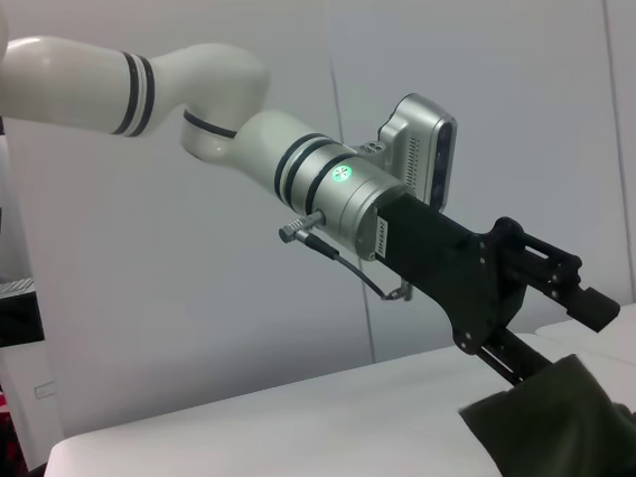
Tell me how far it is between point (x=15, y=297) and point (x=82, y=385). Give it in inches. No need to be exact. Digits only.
37
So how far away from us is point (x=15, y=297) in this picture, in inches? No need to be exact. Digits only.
65
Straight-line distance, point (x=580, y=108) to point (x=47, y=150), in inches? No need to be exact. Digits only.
28
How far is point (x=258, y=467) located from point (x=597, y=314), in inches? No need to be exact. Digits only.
13
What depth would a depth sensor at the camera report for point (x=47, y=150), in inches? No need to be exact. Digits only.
31
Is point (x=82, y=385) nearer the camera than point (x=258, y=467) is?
no
